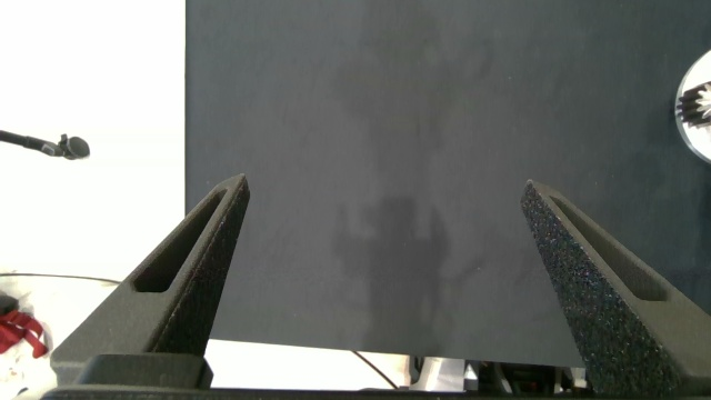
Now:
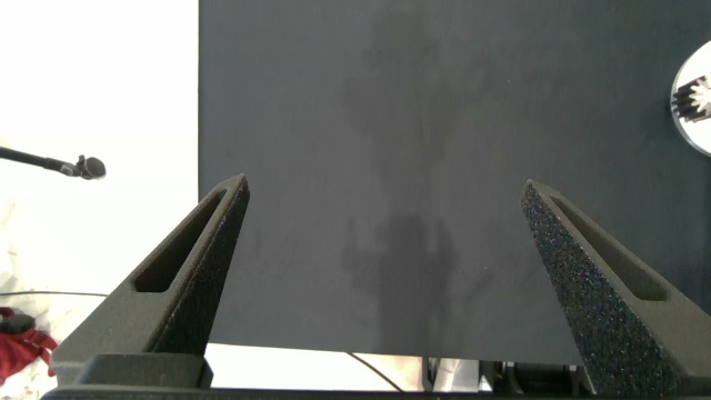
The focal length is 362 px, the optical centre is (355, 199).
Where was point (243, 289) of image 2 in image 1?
[233, 283]
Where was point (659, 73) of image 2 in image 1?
[665, 75]
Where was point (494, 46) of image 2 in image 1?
[497, 40]
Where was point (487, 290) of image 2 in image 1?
[479, 290]
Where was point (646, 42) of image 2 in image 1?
[653, 42]
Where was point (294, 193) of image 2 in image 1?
[286, 187]
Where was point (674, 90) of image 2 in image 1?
[680, 94]
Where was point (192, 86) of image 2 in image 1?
[181, 71]
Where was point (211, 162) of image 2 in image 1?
[200, 152]
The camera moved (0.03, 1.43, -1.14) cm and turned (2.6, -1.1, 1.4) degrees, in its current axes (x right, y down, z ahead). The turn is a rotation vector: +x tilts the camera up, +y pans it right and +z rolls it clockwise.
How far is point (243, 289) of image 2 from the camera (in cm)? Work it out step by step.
In image 1: (233, 283)
Lens distortion: small
Without the rotation = (233, 283) rotated by (-2.6, 1.1, -1.4) degrees = (242, 303)
Shift in y = 303 − 289 = 14 px
Pixels from centre = 303 − 199 = 104 px
Depth = (focal length × move down − pixels from centre × move ahead) ÷ shift = (362 × 1.43 − 104 × (-1.14)) ÷ 14 = (517.66 − (-118.56)) ÷ 14 = 636.22 ÷ 14 = 45.4 cm
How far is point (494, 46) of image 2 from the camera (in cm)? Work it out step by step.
In image 1: (497, 40)
Lens distortion: small
Without the rotation = (497, 40) rotated by (-2.6, 1.1, -1.4) degrees = (499, 55)
Shift in y = 55 − 46 = 9 px, too small to triangulate
Depth by eye ≈ 42.1 cm
